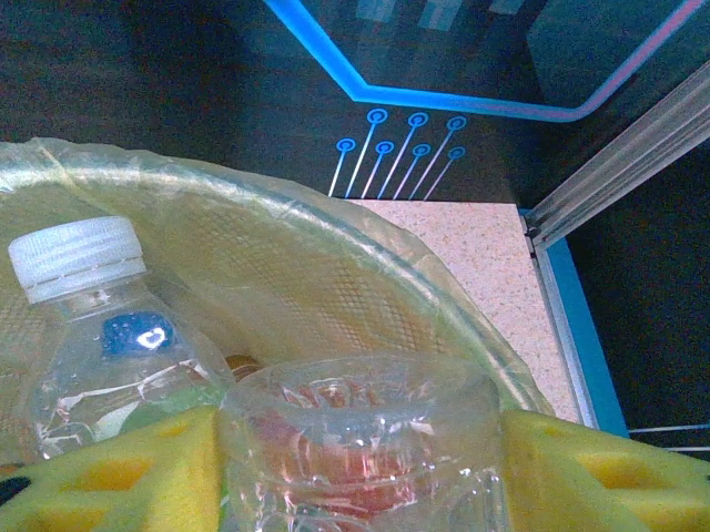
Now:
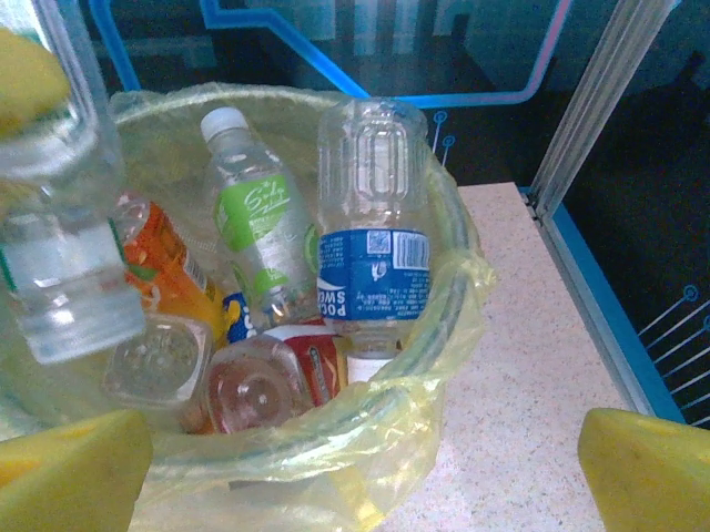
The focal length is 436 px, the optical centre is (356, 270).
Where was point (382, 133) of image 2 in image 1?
out of view
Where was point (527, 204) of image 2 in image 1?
[522, 231]
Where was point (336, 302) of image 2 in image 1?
out of view
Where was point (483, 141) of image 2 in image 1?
[498, 158]
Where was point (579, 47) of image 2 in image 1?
[674, 67]
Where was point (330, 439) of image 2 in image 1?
out of view
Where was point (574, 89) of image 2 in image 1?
[636, 117]
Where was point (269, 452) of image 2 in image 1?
out of view
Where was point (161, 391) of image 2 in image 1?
out of view
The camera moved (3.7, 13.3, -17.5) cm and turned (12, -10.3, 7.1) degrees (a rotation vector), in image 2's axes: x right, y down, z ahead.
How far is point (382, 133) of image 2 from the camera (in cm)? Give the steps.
Match in image 1: out of view, so can't triangulate
Depth ≈ 22.7 cm
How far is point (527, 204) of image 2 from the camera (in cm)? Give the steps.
Match in image 1: (522, 231)
Lens distortion: small
With the camera's turn undone = (522, 231) rotated by (-12, 10.3, -7.1) degrees = (618, 296)
Disparity in y = 296 - 204 = 92 px
Pixels from centre = 296 - 270 = 26 px
Depth = (focal length · move down - pixels from centre · move ahead) / disparity = (436 · 13.3 - 26 · (-17.5)) / 92 = (5798.8 - (-455)) / 92 = 6253.8 / 92 = 68.0 cm
